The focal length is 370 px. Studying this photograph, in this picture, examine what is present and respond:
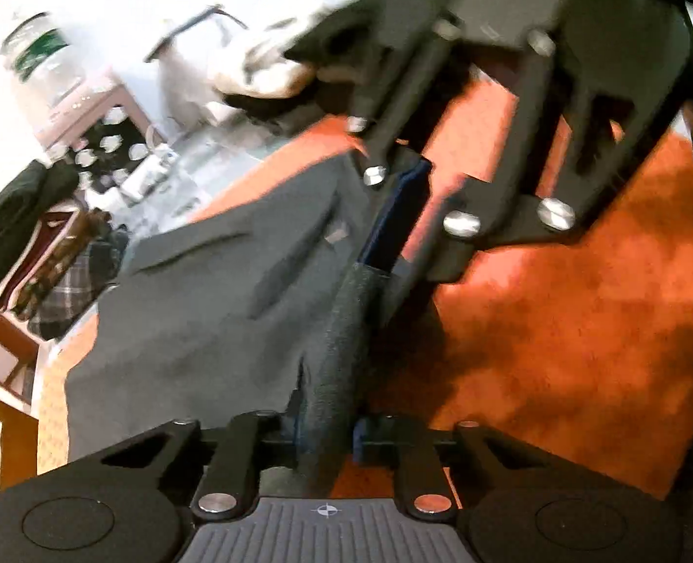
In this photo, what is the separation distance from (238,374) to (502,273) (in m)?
0.196

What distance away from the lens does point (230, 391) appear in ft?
0.772

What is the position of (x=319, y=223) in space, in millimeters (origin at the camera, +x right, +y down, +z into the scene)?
(-23, -50, 314)

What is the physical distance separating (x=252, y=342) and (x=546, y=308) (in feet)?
0.665

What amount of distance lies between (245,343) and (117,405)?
0.452ft

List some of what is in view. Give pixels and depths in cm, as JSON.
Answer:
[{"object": "orange tablecloth", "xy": [576, 321], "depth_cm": 18.9}]

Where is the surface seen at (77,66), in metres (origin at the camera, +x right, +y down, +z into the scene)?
(-0.734, -0.629, 0.687)

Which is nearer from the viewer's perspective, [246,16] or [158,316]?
[158,316]

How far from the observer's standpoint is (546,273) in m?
0.220

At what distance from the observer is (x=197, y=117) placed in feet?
3.259

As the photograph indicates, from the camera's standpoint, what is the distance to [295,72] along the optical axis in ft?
1.609

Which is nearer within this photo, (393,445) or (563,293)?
(393,445)

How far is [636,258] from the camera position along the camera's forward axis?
19.5 centimetres

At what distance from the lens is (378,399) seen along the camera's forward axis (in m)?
0.207

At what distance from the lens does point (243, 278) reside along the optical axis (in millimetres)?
307

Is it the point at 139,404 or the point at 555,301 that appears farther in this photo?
the point at 139,404

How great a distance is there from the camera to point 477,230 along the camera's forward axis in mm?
85

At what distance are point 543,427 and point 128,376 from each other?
1.063 feet
